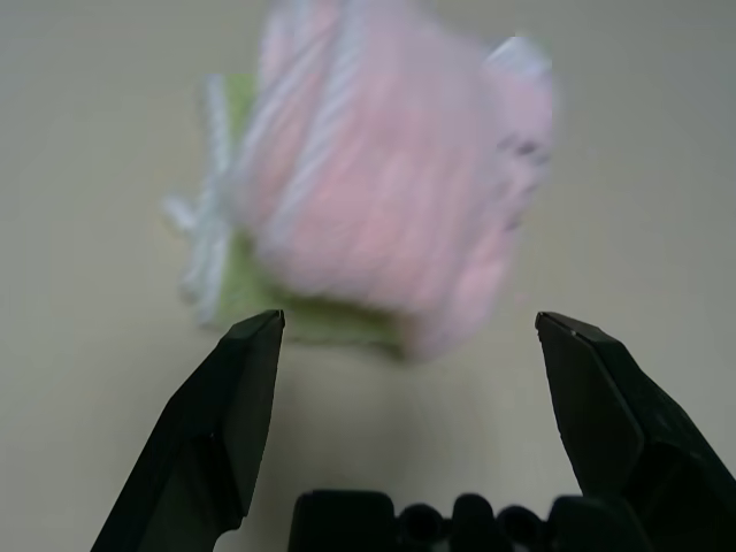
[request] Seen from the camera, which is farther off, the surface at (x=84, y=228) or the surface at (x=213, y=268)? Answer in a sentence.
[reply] I think the surface at (x=84, y=228).
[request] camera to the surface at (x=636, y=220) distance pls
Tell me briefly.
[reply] Roughly 31.5 centimetres.
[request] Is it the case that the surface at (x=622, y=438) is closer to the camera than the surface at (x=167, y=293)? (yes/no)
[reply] Yes
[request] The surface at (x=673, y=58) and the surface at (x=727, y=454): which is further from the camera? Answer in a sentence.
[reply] I think the surface at (x=673, y=58).
